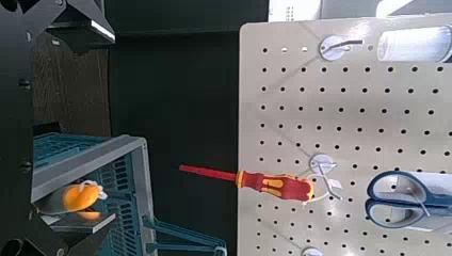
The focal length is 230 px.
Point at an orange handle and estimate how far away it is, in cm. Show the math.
Pixel: (289, 188)
Endpoints: (235, 181), (313, 190)
Size in pixels = sqrt((313 - 235)^2 + (190 - 181)^2) = 79 px
Actual size ≈ 10.0 cm
Depth = focal length * actual size / size in pixels = 230 * 10.0 / 79 = 29.1 cm
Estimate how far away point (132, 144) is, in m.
0.281
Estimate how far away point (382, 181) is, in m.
0.281
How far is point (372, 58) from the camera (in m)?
0.321
